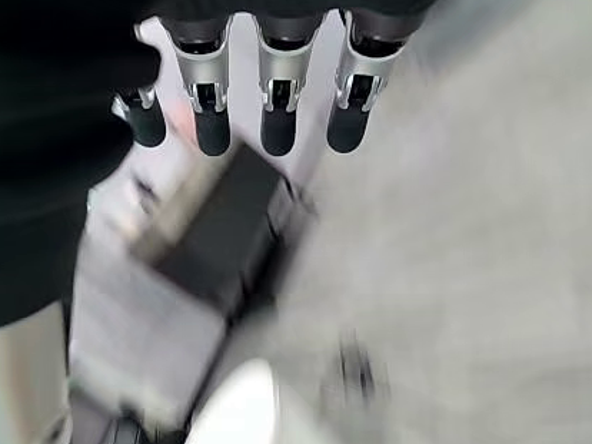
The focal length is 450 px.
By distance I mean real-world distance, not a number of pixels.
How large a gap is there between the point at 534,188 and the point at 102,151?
130.8 centimetres

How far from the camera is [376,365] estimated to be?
126.2 cm

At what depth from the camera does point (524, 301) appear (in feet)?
3.326

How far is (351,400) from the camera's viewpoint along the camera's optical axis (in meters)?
1.256

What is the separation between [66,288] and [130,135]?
30 mm

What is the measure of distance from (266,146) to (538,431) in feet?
2.802

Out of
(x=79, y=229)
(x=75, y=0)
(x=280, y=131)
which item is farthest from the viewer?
(x=280, y=131)

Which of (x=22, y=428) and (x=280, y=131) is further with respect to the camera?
(x=280, y=131)

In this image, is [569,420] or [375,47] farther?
[569,420]

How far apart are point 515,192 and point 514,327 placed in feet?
1.365

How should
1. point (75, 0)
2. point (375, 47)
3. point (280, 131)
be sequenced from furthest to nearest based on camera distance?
point (280, 131) > point (375, 47) > point (75, 0)

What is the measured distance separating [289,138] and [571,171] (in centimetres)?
115.5

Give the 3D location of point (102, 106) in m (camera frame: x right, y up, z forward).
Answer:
(-0.028, 0.017, 0.063)

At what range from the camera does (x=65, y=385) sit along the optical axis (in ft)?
0.288

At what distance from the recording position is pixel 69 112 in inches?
2.31

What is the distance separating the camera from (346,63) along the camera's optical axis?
0.133 m

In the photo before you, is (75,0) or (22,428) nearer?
(75,0)

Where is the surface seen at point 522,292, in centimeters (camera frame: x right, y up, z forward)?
(48.6, -15.5, 103.2)

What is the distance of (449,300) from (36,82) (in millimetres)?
1239

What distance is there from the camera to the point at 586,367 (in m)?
0.823

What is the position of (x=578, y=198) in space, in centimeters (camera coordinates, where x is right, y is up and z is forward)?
(61.7, 5.0, 107.6)

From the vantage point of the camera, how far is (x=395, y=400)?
1.125 meters

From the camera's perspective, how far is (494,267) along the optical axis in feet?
3.769
